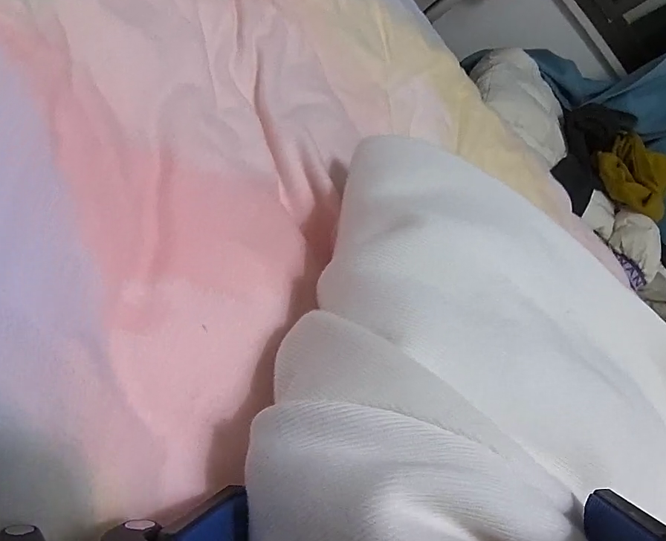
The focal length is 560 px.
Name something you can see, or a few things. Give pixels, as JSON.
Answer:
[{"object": "white ribbed-knit garment", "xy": [491, 380]}]

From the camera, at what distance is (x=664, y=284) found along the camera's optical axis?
3.896ft

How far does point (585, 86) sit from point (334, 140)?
129.9 cm

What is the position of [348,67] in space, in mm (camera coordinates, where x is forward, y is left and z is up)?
(358, -6, 138)

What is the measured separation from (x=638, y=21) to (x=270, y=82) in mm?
1684

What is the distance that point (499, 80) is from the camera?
1.16 m

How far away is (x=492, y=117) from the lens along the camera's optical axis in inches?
21.94

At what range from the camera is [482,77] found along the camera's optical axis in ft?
3.87

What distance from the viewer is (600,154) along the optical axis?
120.4 centimetres

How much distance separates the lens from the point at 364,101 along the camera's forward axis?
356 millimetres

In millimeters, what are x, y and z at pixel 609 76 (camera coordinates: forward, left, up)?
(1450, -801, 618)

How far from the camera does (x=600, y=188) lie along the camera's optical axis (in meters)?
1.18

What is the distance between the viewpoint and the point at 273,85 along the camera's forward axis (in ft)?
0.94
